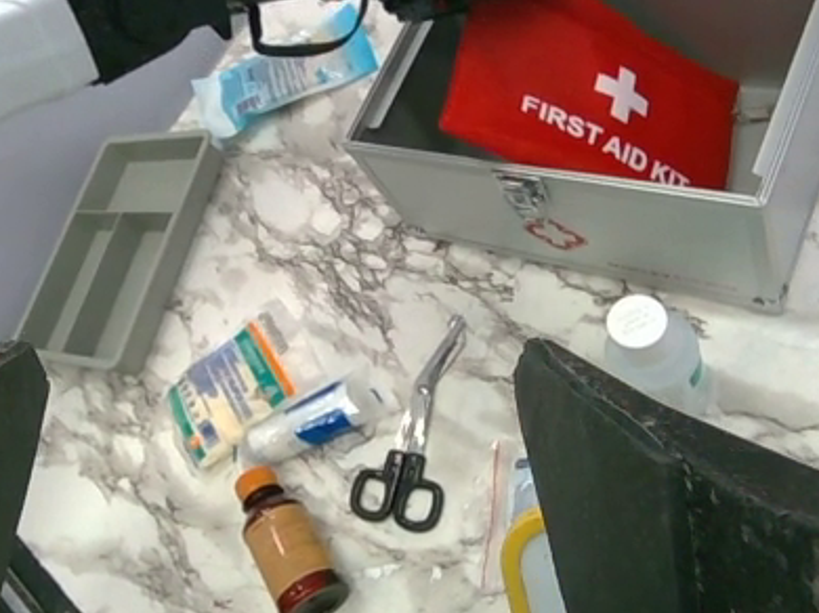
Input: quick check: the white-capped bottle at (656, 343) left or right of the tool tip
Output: Right.
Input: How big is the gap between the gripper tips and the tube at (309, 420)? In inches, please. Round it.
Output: 16 inches.
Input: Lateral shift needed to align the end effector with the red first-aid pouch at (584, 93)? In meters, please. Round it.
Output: Right: 0.17 meters.
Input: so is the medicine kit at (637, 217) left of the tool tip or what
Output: No.
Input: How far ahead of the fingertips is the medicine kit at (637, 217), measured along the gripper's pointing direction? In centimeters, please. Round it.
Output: 22 centimeters.
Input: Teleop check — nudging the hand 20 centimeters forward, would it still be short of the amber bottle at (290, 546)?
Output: No.
